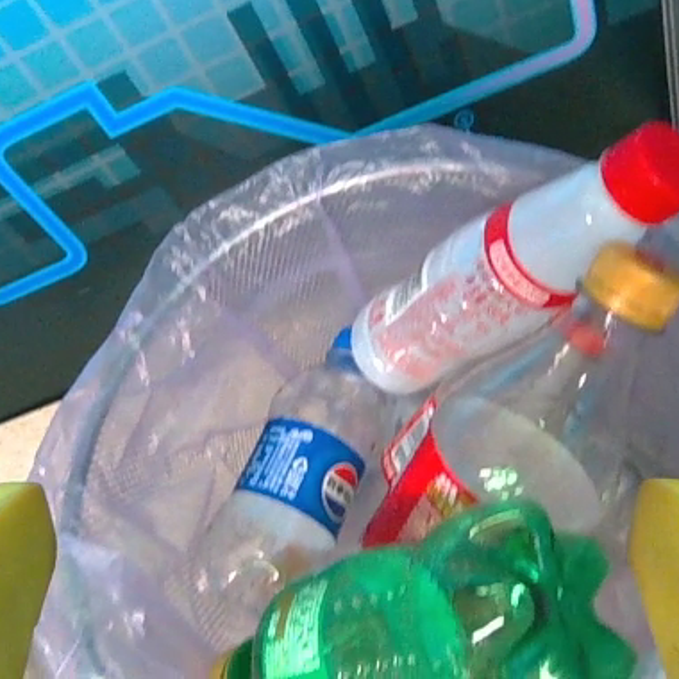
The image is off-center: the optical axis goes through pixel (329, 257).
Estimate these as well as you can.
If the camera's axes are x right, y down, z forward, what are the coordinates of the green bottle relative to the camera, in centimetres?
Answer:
4.1, 8.9, 18.0
